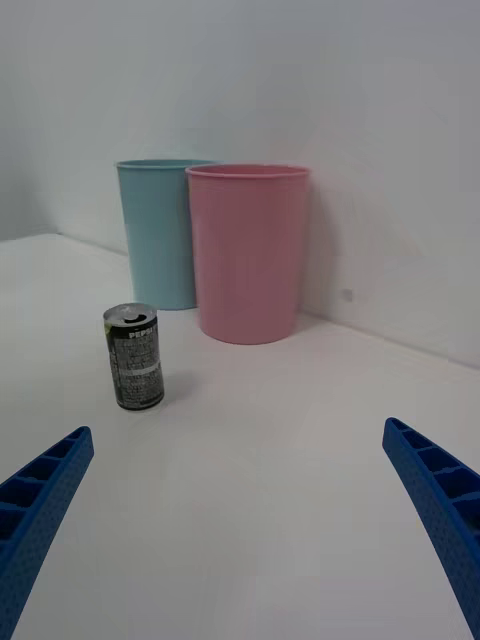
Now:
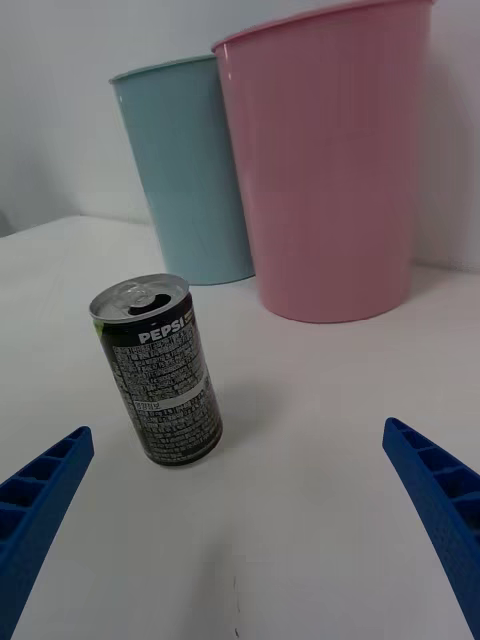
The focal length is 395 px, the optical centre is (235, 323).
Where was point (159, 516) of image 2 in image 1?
[125, 432]
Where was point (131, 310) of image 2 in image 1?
[125, 320]
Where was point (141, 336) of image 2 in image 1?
[130, 334]
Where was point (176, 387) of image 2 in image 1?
[143, 363]
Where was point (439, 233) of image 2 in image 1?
[319, 295]
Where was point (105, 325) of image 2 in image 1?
[112, 326]
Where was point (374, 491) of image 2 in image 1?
[239, 427]
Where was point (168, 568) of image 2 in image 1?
[129, 452]
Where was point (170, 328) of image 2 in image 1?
[145, 332]
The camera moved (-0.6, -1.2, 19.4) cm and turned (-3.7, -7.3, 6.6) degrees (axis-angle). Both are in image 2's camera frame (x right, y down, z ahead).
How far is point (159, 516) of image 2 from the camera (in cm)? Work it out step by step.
In image 1: (125, 432)
Lens distortion: small
Corrected for the turn = (125, 432) rotated by (3.7, 7.3, -6.6) degrees = (190, 411)
Parallax in y = 411 − 516 = -105 px
Pixels from centre = 411 − 323 = 88 px
Depth = (focal length × move down − pixels from centre × move ahead) ÷ parallax = (395 × (-1.2) − 88 × 19.4) ÷ (-105) = (-474 − 1707.2) ÷ (-105) = -2181.2 ÷ (-105) = 20.8 cm
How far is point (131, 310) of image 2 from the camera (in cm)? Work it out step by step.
In image 1: (125, 320)
Lens distortion: small
Corrected for the turn = (125, 320) rotated by (3.7, 7.3, -6.6) degrees = (176, 304)
Parallax in x = 176 − 131 = 45 px
Pixels from centre = 176 − 235 = -59 px
Depth = (focal length × move right − pixels from centre × move ahead) ÷ parallax = (395 × (-0.6) − (-59) × 19.4) ÷ 45 = (-237 − (-1144.6)) ÷ 45 = 907.6 ÷ 45 = 20.2 cm
